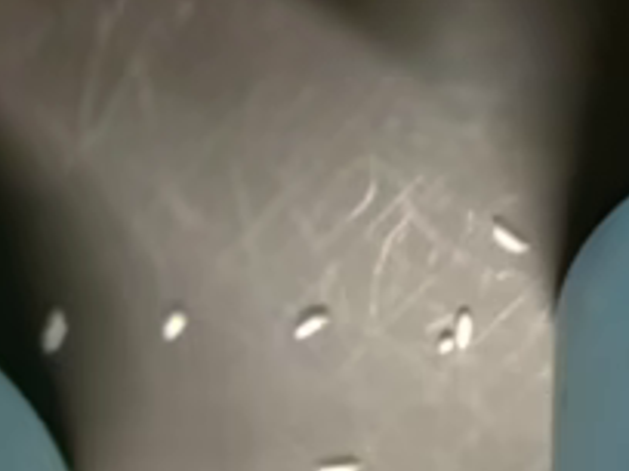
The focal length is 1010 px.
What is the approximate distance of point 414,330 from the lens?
153mm

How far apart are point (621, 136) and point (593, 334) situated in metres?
0.031

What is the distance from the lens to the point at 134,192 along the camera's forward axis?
0.478ft

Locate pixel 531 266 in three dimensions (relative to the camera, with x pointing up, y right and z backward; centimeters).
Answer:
(-0.5, 3.2, -14.6)

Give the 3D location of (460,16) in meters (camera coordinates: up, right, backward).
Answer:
(0.028, 0.019, -0.128)

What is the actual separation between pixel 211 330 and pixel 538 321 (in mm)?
49

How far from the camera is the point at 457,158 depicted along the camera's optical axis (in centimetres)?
13.8

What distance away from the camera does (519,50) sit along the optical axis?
5.10 inches

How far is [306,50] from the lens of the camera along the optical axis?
13.3cm

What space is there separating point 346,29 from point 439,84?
0.046 ft

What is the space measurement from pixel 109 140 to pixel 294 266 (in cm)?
3.0

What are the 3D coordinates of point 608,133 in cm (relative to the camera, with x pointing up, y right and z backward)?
(1.4, 4.1, -13.4)

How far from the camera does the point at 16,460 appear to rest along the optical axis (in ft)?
0.487

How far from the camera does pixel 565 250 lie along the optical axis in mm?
144

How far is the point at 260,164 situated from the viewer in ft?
0.465

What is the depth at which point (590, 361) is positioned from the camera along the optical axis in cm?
11.3
